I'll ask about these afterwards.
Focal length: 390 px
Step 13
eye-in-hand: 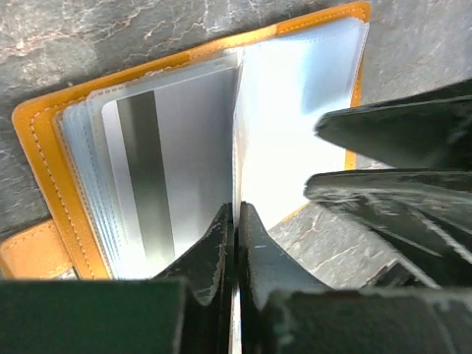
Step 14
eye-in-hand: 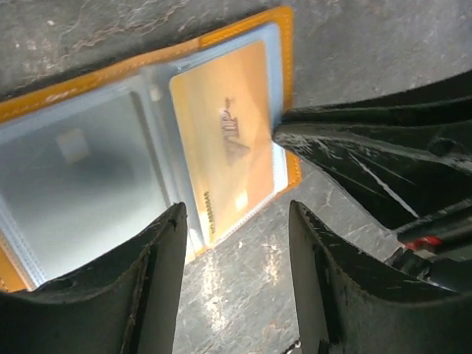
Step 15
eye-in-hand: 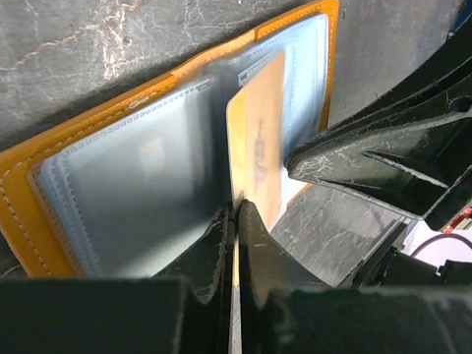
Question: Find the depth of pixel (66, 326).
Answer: 3.2 centimeters

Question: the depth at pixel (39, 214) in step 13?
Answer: 12.3 centimeters

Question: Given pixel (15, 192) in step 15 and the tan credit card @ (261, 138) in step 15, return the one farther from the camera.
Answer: the tan credit card @ (261, 138) in step 15

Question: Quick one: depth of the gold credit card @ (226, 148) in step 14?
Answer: 18.2 centimeters

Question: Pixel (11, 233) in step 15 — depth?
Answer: 9.2 centimeters

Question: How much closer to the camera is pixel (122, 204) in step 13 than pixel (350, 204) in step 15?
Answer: 18.6 centimeters

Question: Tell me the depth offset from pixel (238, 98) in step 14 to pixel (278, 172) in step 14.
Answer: 3.6 centimeters

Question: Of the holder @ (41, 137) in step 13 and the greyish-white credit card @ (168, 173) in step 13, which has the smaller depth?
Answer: the holder

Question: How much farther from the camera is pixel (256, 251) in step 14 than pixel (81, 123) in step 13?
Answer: 11.9 centimeters

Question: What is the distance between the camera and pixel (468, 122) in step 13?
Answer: 15.5 centimeters

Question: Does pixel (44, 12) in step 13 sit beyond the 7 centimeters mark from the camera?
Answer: yes

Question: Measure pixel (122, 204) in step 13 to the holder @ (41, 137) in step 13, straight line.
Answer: 3.9 centimeters

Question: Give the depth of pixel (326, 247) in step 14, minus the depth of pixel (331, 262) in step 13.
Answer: -19.5 centimeters

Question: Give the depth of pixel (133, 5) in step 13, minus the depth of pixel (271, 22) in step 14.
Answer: -6.4 centimeters

